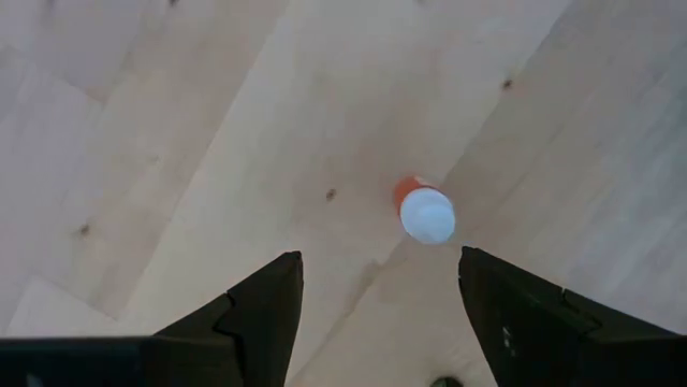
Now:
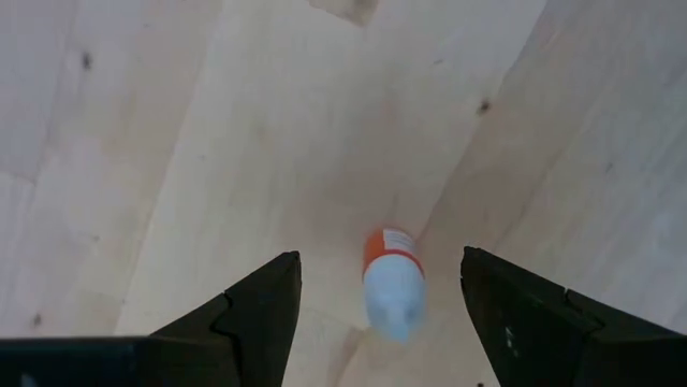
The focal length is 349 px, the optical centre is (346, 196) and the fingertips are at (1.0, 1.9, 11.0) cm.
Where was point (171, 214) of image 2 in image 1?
[228, 145]
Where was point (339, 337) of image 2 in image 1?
[361, 269]
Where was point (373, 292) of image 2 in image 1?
[406, 222]
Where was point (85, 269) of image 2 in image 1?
[140, 186]
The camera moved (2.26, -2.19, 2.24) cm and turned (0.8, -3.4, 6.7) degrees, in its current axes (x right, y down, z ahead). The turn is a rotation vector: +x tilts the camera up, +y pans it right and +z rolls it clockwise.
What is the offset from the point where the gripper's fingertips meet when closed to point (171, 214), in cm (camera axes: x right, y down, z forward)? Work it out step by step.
Match in image 1: (228, 145)
Lens distortion: small
Without the rotation = (228, 145) rotated by (-0.8, 3.4, -6.7) degrees = (246, 163)
Disparity in x = 246 - 171 = 75 px
Pixels from centre = 246 - 346 = -100 px
Depth = (focal length * move right - pixels from centre * move ahead) / disparity = (349 * 2.26 - (-100) * 2.24) / 75 = (788.74 - (-224)) / 75 = 1012.74 / 75 = 13.5 cm
Right of the camera = (x - centre x) * depth / focal length = (171 - 346) * 13.5 / 349 = -6.8 cm
Down from the camera = (y - centre y) * depth / focal length = (214 - 196) * 13.5 / 349 = 0.7 cm
Offset = (right, down, depth) - fingertips = (-6.8, 0.7, 13.5) - (1.0, 1.9, 11.0) = (-7.8, -1.2, 2.5) cm
If I closed now, would that point be between the fingertips? no
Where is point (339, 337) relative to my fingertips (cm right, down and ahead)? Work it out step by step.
Match in image 1: (361, 269)
Lens distortion: small
Without the rotation = (361, 269) rotated by (-0.8, 3.4, -6.7) degrees = (391, 271)
Disparity in y = 271 - 337 = -66 px
Pixels from centre = 271 - 196 = 75 px
Depth = (focal length * move down - pixels from centre * move ahead) / disparity = (349 * (-2.19) - 75 * 2.24) / (-66) = (-764.31 - 168) / (-66) = -932.31 / (-66) = 14.1 cm
Right of the camera = (x - centre x) * depth / focal length = (339 - 346) * 14.1 / 349 = -0.3 cm
Down from the camera = (y - centre y) * depth / focal length = (337 - 196) * 14.1 / 349 = 5.7 cm
Offset = (right, down, depth) - fingertips = (-0.3, 5.7, 14.1) - (1.0, 1.9, 11.0) = (-1.3, 3.8, 3.1) cm
If I closed now, would that point be between the fingertips? no
